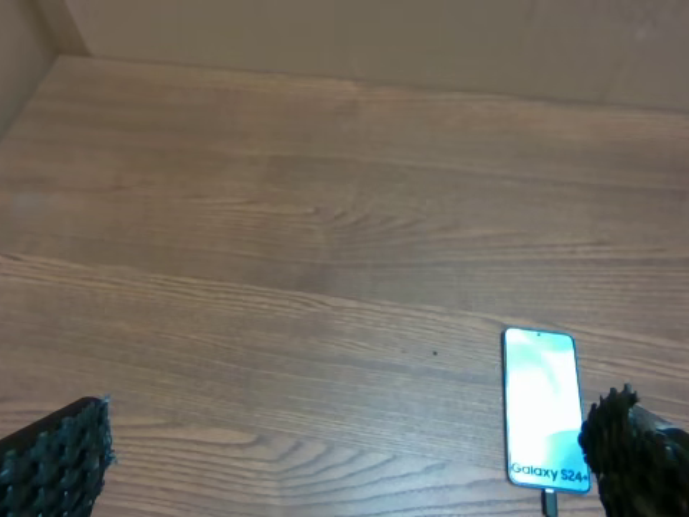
fingers to the phone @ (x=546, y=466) how far
~43.2cm
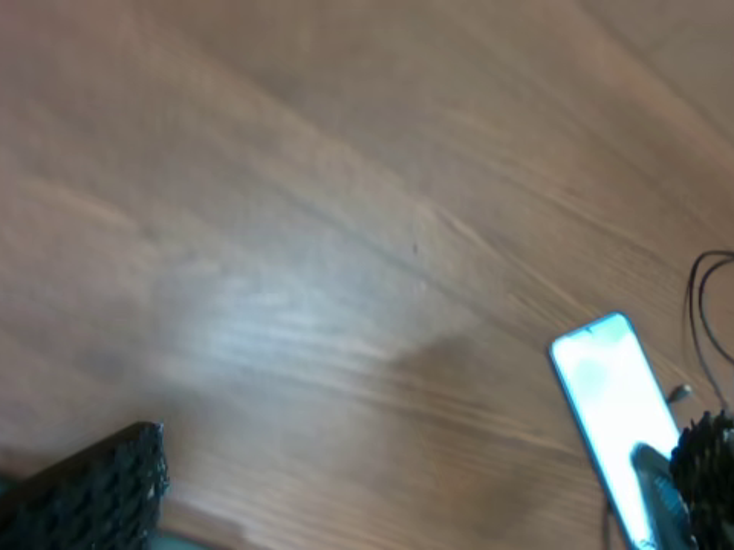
fingers to the phone how far
~28.8cm
